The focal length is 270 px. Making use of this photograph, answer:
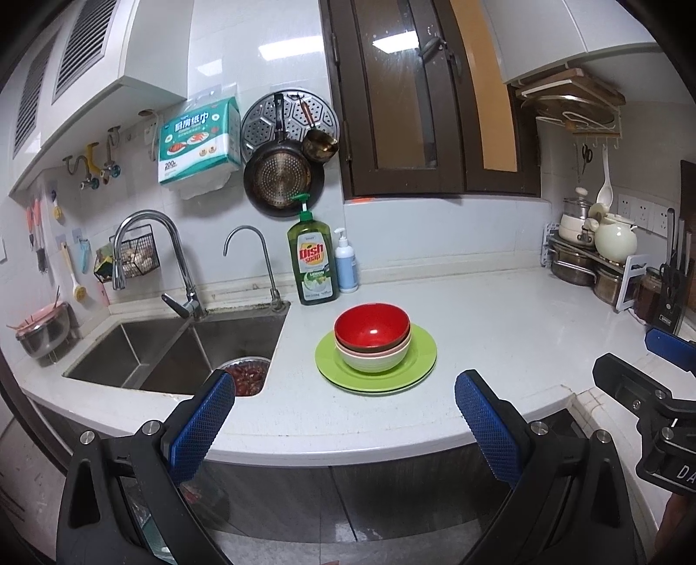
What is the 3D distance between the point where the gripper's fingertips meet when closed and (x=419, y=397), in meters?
0.276

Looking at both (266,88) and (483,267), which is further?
(483,267)

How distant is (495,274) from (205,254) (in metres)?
0.888

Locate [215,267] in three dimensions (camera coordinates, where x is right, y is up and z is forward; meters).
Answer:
(-0.397, 0.084, 0.746)

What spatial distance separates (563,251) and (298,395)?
828 millimetres

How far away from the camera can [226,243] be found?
0.655 m

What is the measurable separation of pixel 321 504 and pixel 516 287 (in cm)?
71.0

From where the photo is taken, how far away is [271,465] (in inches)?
11.91

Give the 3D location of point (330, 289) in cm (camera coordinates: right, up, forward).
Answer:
(-3.7, 1.4, 66.9)

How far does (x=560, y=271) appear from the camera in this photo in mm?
637

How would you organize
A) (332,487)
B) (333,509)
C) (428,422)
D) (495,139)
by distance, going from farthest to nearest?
1. (495,139)
2. (333,509)
3. (332,487)
4. (428,422)

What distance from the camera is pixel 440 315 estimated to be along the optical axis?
0.560 metres

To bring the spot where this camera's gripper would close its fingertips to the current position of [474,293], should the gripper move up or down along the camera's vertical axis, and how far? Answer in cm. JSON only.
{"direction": "up", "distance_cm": 4.0}

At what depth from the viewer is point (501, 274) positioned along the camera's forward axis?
28.72 inches

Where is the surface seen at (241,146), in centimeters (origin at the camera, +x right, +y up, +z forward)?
(-27.9, 40.1, 59.9)

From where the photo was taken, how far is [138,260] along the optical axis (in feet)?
2.116

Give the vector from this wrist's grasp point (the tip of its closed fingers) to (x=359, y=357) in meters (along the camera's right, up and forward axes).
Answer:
(0.020, -0.053, 0.238)

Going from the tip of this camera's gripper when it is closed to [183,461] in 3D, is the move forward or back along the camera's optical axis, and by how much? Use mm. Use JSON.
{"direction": "back", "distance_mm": 70}

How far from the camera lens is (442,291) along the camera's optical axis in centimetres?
66.7

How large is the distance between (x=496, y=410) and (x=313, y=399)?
1.128 ft

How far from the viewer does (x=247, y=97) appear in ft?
1.788

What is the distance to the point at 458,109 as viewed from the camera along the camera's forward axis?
2.022 ft

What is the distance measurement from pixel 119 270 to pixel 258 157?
463mm

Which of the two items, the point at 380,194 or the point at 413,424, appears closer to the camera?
the point at 413,424

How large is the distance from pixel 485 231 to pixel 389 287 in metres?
0.354

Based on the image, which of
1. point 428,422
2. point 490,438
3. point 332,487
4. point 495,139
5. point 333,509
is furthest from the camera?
point 495,139

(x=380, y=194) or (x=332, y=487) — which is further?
(x=380, y=194)
